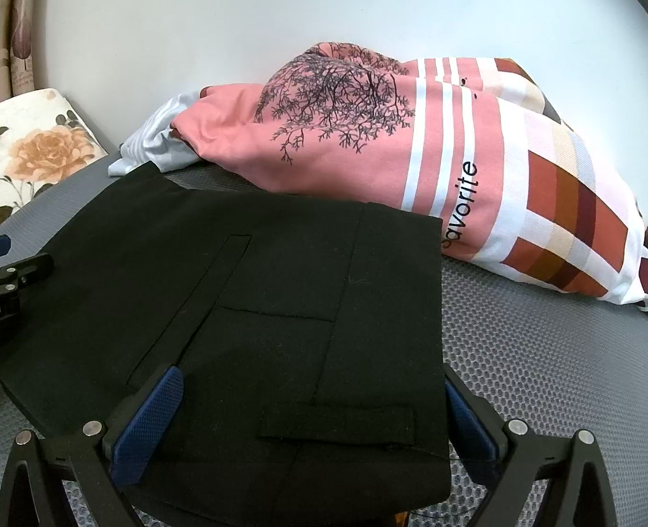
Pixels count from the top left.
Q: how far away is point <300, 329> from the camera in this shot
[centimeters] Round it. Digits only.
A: 11
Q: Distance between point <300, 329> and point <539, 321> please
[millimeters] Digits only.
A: 200
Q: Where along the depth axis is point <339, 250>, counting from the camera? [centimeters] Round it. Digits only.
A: 15
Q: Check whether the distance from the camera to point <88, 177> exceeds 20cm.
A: Yes
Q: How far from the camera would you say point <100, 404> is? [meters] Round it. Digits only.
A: 0.09
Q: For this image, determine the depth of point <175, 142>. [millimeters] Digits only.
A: 288
